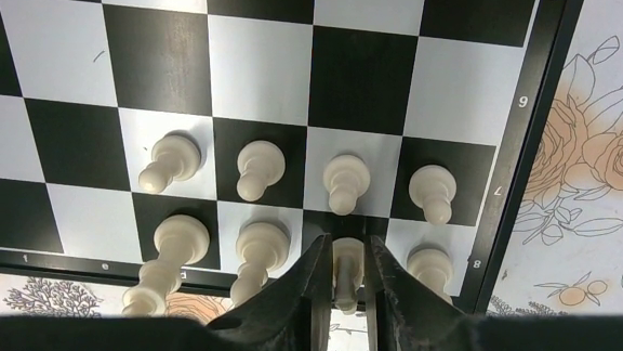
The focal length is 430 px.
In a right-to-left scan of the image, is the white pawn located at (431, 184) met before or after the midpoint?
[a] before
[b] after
[a] before
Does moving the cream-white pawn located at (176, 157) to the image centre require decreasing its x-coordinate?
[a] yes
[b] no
[b] no
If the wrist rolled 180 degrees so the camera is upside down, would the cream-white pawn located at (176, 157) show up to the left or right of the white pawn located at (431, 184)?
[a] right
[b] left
[a] right
